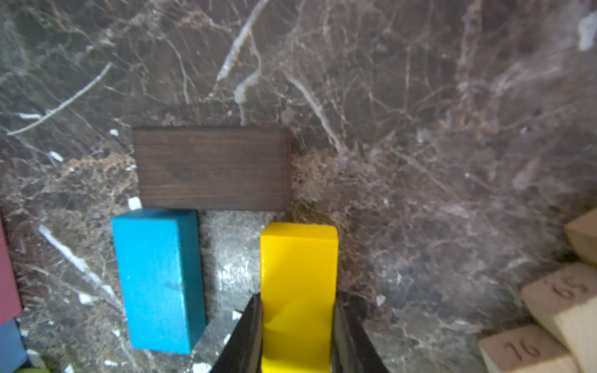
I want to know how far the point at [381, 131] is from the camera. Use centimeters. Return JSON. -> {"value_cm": 8.4}
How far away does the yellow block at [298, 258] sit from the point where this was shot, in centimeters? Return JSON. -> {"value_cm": 7.8}
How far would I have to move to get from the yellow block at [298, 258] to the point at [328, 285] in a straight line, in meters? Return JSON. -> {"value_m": 0.015}
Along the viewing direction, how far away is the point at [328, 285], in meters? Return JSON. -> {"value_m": 0.079}
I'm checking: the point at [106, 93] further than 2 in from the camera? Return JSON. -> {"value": true}
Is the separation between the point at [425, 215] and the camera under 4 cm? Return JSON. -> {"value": false}
